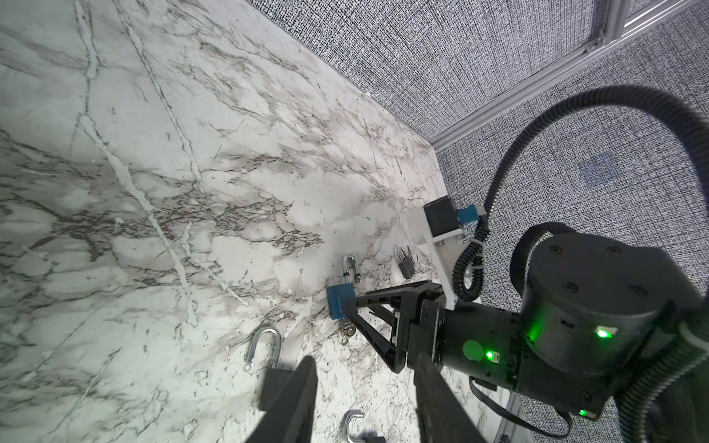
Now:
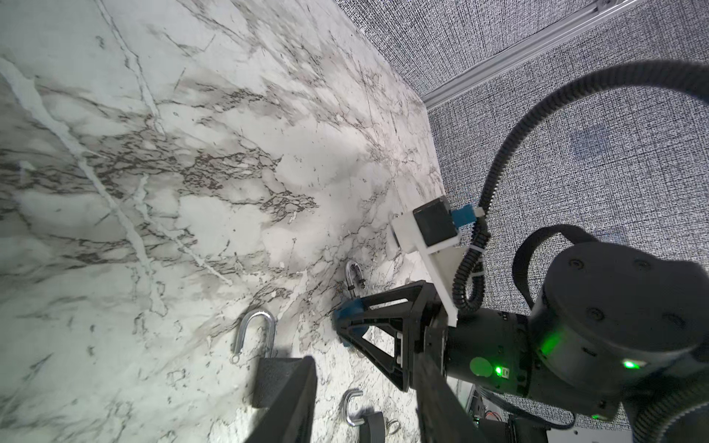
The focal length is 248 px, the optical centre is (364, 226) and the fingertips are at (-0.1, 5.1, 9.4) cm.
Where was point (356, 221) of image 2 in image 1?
[360, 254]
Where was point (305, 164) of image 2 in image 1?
[312, 208]
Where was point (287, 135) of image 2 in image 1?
[298, 185]
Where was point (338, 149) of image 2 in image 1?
[342, 193]
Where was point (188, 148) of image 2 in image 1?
[220, 202]
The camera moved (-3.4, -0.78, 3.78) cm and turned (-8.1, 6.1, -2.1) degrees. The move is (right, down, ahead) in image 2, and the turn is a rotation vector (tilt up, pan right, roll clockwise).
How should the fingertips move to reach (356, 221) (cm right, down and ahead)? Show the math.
In image 1: (360, 254)
Lens distortion: small
Corrected for the turn = (360, 254) rotated by (8.1, -6.1, 2.1) degrees = (333, 218)
Disparity in x = 333 − 356 = -23 px
Pixels from centre = 333 − 364 = -31 px
Depth = (focal length × move right − pixels from centre × move ahead) ÷ disparity = (248 × (-3.4) − (-31) × 3.78) ÷ (-23) = (-843.2 − (-117.18)) ÷ (-23) = -726.02 ÷ (-23) = 31.6 cm
Right of the camera = (x − centre x) × depth ÷ focal length = (356 − 364) × 31.6 ÷ 248 = -1.0 cm
Down from the camera = (y − centre y) × depth ÷ focal length = (221 − 226) × 31.6 ÷ 248 = -0.6 cm
Offset = (right, down, depth) − fingertips = (-1.0, -0.6, 31.6) − (-0.1, 5.1, 9.4) = (-0.9, -5.7, 22.2) cm
Would closing now pinch that exact spot? no
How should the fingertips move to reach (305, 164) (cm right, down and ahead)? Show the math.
In image 1: (312, 208)
Lens distortion: small
Corrected for the turn = (312, 208) rotated by (8.1, -6.1, 2.1) degrees = (284, 169)
Disparity in x = 284 − 305 = -21 px
Pixels from centre = 284 − 364 = -80 px
Depth = (focal length × move right − pixels from centre × move ahead) ÷ disparity = (248 × (-3.4) − (-80) × 3.78) ÷ (-21) = (-843.2 − (-302.4)) ÷ (-21) = -540.8 ÷ (-21) = 25.8 cm
Right of the camera ≈ -6.2 cm
Down from the camera ≈ -6.1 cm
Offset = (right, down, depth) − fingertips = (-6.2, -6.1, 25.8) − (-0.1, 5.1, 9.4) = (-6.1, -11.2, 16.4) cm
Would closing now pinch that exact spot? no
